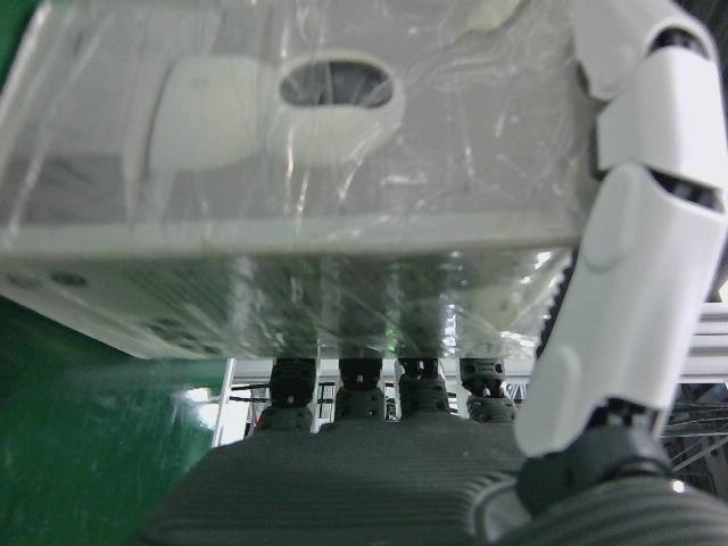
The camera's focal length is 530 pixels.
Q1. How far does the spot at <708, 165> lie from the point of view of this shot?
A1. 0.118 meters

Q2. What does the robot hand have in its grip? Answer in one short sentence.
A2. It is holding a pale box wrapped in clear plastic.

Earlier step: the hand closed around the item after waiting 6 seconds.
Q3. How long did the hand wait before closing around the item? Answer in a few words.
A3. 6 seconds

Q4. How far into the scene is the box at <306, 170>, counting from the camera?
A4. 0.150 meters

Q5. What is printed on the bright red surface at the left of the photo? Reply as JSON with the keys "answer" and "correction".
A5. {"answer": null, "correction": "The surface at the left is green, not red, and no print can be seen on it."}

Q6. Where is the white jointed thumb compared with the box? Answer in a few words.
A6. Next to the box, on its right

Q7. Depth estimate for the spot at <585, 54>, please.
A7. 0.140 meters

Q8. What distance is the spot at <81, 164> from the camera at?
A8. 0.156 meters

